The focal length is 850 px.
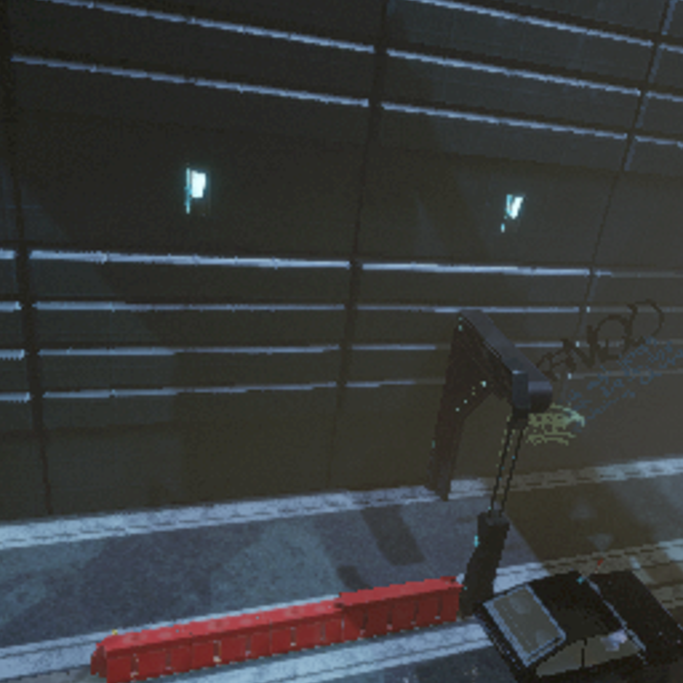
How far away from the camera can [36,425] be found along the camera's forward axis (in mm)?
18240

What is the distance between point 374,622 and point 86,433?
278 inches

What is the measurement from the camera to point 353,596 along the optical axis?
1652cm

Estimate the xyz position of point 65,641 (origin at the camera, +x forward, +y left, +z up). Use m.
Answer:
(16.24, 4.92, -5.57)

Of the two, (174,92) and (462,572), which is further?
(462,572)

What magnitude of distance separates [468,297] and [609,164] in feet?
14.1

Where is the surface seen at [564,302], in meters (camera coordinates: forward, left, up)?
(20.58, -5.48, 0.92)

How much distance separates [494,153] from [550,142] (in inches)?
51.5

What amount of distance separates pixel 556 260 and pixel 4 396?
1192 cm

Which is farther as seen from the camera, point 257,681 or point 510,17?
point 510,17

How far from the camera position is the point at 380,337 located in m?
19.5

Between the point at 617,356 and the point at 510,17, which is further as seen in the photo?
the point at 617,356

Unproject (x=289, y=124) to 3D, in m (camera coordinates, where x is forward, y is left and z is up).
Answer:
(16.92, 0.75, 3.80)

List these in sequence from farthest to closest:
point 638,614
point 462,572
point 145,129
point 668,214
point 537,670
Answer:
point 668,214 > point 462,572 > point 145,129 > point 638,614 > point 537,670

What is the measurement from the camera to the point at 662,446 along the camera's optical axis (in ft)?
79.6

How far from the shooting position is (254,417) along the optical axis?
64.0 feet

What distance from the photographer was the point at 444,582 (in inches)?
672

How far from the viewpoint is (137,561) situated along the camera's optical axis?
1836 cm

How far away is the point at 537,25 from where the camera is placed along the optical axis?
56.9 ft

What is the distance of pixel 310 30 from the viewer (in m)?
16.5

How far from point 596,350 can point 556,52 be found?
737 cm

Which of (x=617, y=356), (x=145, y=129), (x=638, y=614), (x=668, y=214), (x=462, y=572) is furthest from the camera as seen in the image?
(x=617, y=356)

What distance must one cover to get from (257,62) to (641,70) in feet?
26.2
